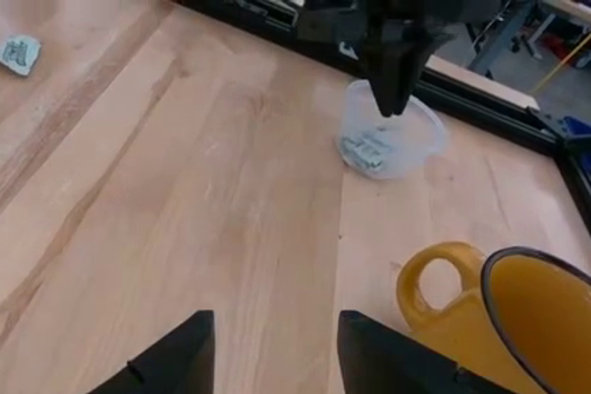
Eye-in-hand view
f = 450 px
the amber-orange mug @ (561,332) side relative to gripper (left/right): right
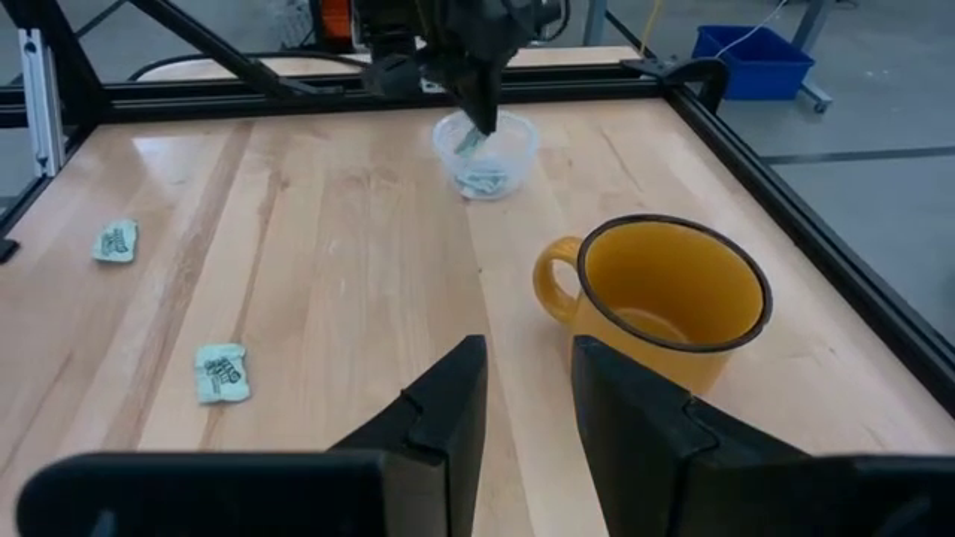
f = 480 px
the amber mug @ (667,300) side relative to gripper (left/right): right
